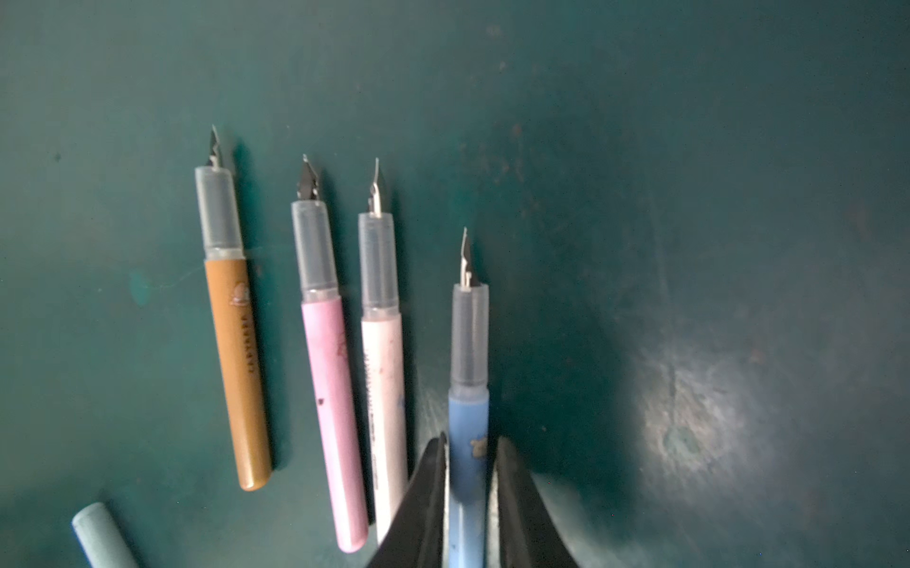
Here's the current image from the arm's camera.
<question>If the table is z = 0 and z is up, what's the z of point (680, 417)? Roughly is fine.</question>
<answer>It's 0 centimeters up.</answer>
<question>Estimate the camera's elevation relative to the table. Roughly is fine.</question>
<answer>The camera is at 10 centimeters.</answer>
